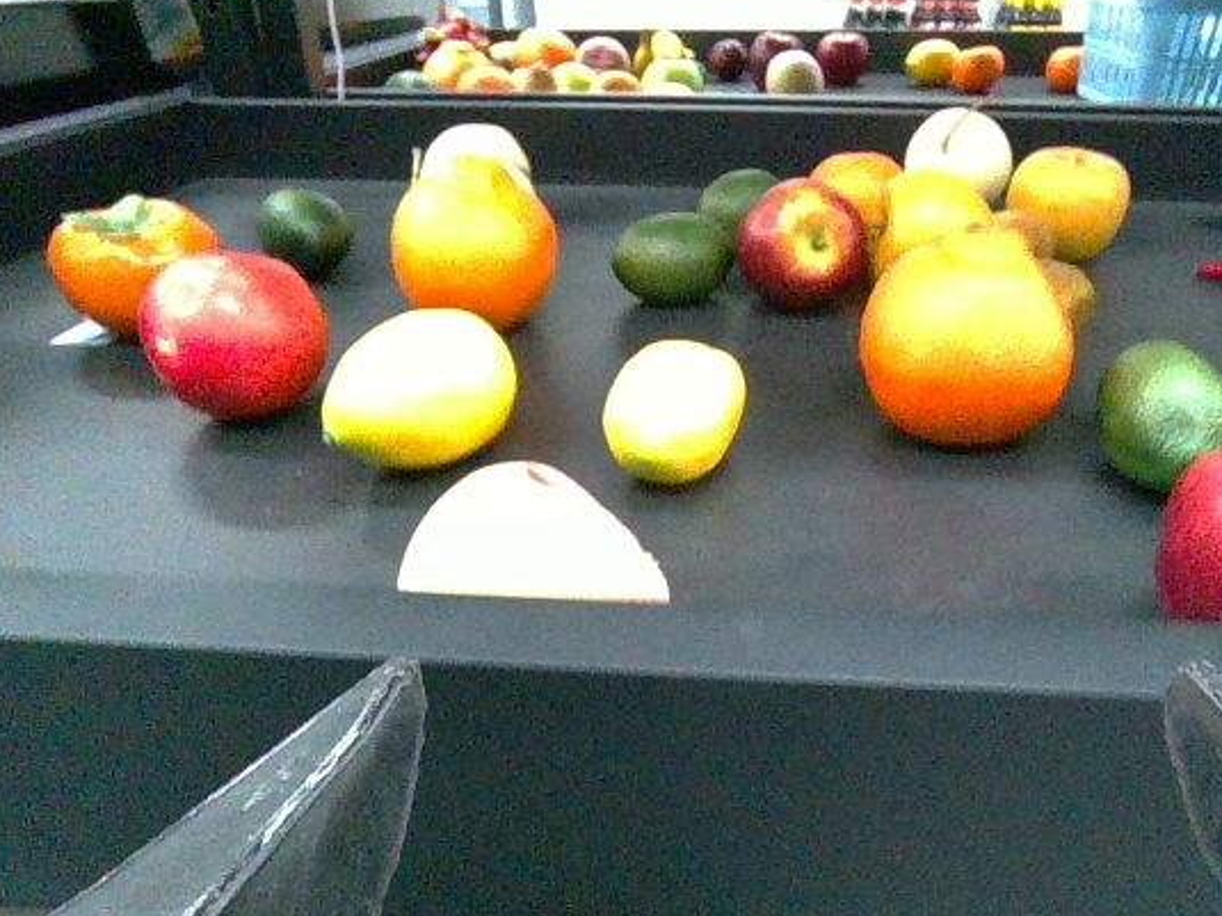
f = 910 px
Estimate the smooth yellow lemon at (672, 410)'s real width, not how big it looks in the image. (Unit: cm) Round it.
That'd be about 6 cm.
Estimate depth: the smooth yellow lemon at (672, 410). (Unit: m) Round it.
0.38 m or so.
